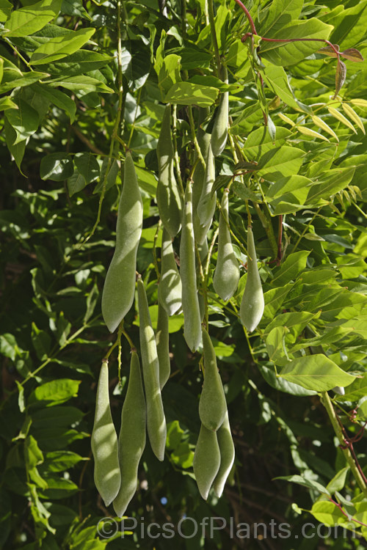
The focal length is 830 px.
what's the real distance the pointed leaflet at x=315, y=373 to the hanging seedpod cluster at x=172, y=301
0.124 meters.

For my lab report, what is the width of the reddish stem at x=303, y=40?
0.002 meters.

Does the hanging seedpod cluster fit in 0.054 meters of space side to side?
Nope.

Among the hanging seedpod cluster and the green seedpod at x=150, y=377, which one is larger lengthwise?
The hanging seedpod cluster.

